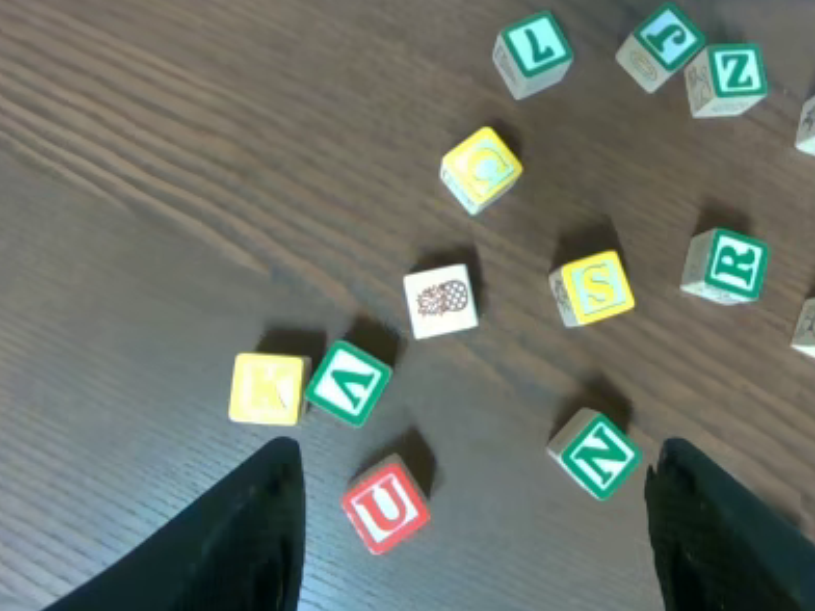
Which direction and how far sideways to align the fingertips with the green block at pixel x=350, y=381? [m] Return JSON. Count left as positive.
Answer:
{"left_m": 0.056}
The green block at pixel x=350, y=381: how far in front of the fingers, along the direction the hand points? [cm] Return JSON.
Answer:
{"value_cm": 17.8}
